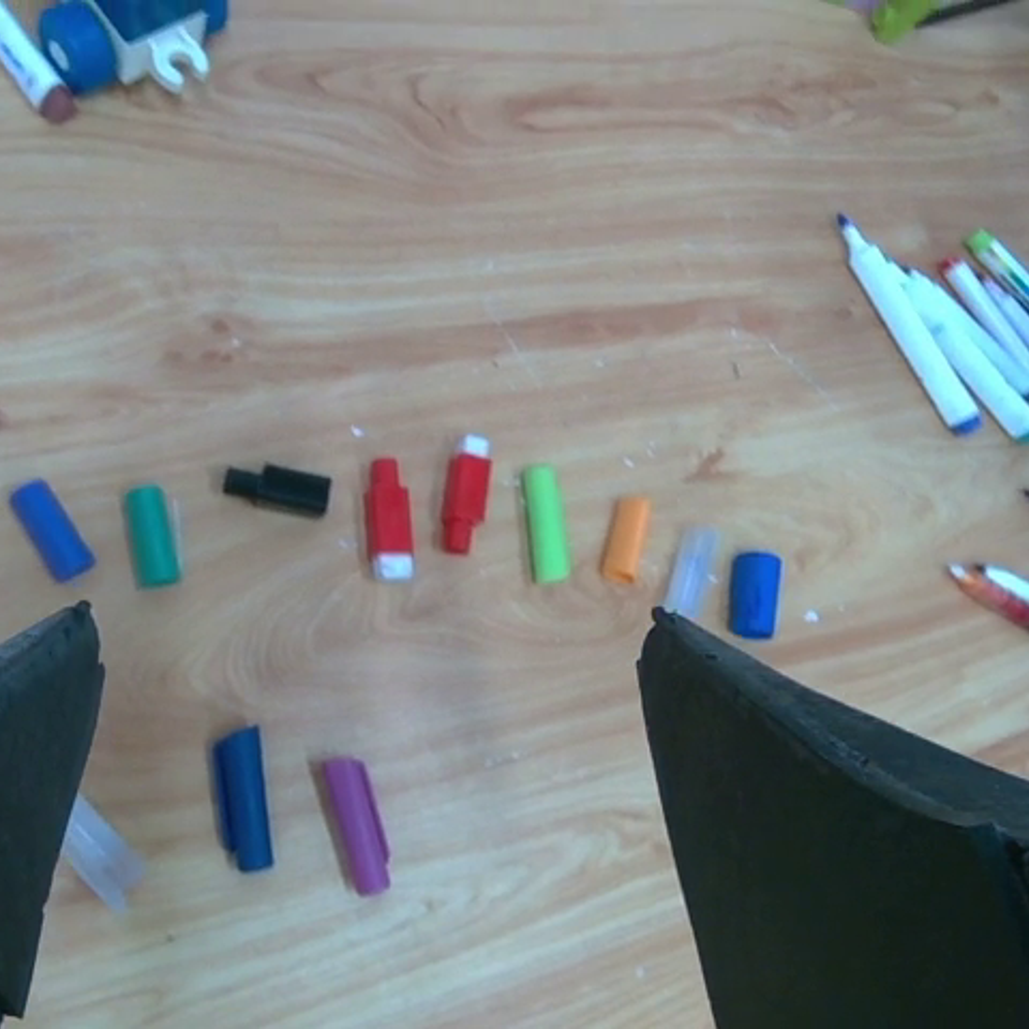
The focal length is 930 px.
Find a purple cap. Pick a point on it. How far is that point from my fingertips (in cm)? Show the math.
Where the fingertips would meet: pixel (372, 632), depth ≈ 14.9 cm
Purple cap: pixel (348, 781), depth ≈ 28.4 cm
Forward = object depth - fingertip depth = 28.4 - 14.9 = 13.5 cm
Right of the fingertips ≈ -0.9 cm
Down from the fingertips ≈ 6.2 cm
Distance = sqrt(forward^2 + right^2 + down^2) = sqrt(13.5^2 + (-0.9)^2 + 6.2^2) = 14.9 cm
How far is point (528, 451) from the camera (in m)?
0.34
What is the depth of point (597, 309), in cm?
36.3
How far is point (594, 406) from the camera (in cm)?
35.3
